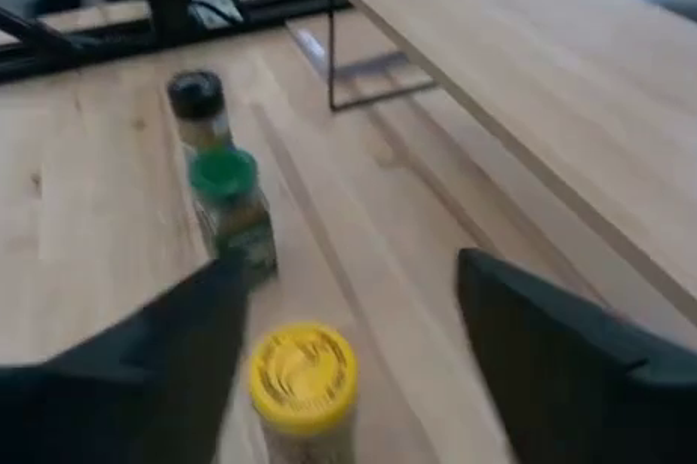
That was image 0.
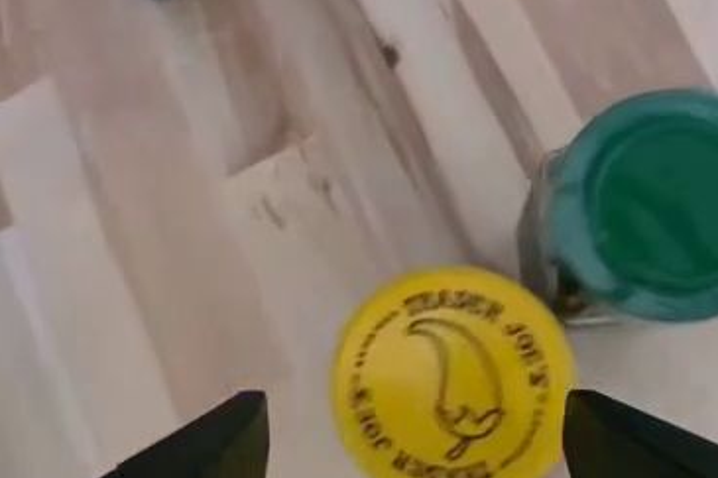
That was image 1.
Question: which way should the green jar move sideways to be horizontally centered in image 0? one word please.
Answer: right

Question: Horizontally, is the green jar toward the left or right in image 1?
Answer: right

